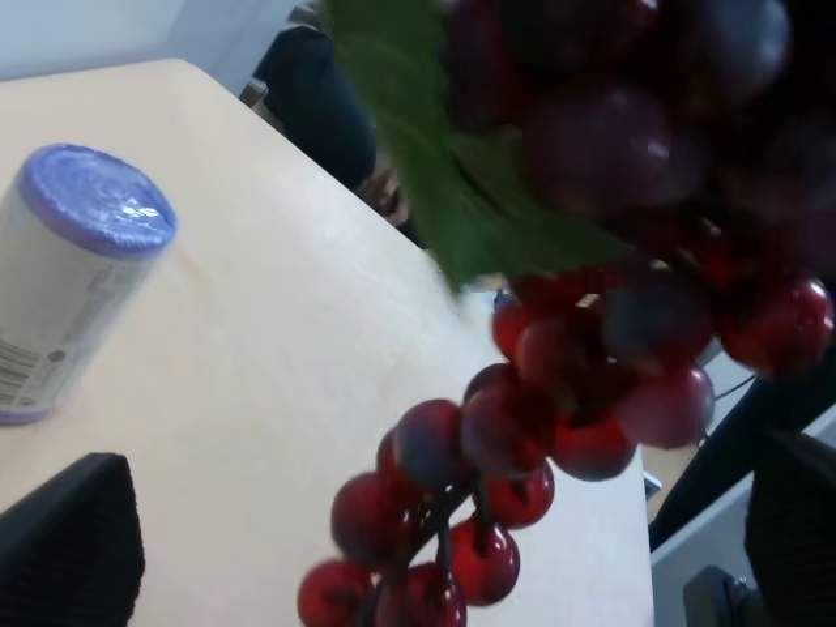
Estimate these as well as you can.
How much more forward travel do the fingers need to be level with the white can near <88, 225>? 186 millimeters.
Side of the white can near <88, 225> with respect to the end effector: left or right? Left.
